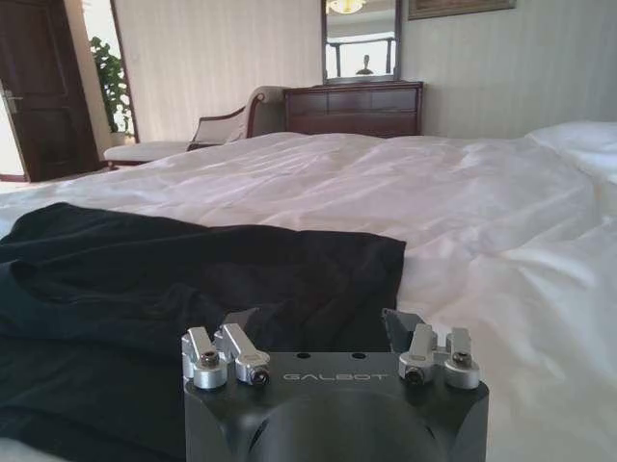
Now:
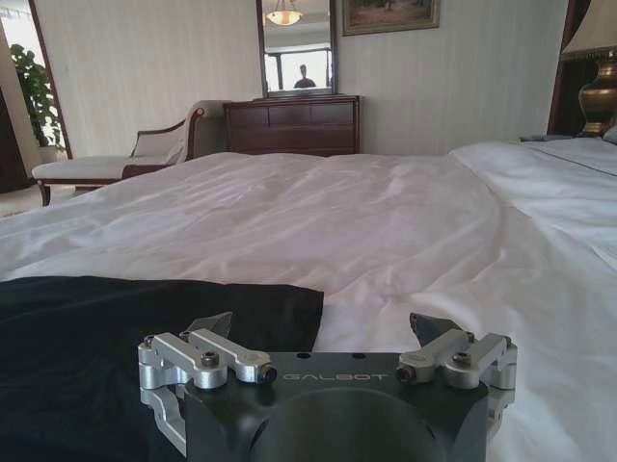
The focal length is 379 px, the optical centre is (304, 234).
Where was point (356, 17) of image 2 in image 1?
[423, 0]
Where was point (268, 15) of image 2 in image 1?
[330, 4]
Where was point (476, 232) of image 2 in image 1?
[571, 200]
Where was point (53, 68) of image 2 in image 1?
[127, 60]
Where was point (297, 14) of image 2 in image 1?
[360, 2]
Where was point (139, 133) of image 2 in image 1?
[201, 119]
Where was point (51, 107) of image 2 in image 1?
[123, 95]
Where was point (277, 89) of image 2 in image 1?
[337, 76]
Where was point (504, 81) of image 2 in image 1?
[588, 65]
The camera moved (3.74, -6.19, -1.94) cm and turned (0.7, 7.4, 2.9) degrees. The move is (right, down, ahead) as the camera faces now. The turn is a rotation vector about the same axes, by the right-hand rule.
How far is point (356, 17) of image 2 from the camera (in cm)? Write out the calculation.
Match in image 1: (423, 0)
Lens distortion: small
Without the rotation = (423, 0) rotated by (-0.7, -7.4, -2.9) degrees = (359, 9)
Disparity in y = 9 - 17 = -8 px, too small to triangulate
Estimated depth: about 322.0 cm
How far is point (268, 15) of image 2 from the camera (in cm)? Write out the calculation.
Match in image 1: (330, 4)
Lens distortion: small
Without the rotation = (330, 4) rotated by (-0.7, -7.4, -2.9) degrees = (269, 10)
Disparity in y = 10 - 15 = -5 px, too small to triangulate
Estimated depth: about 332.7 cm
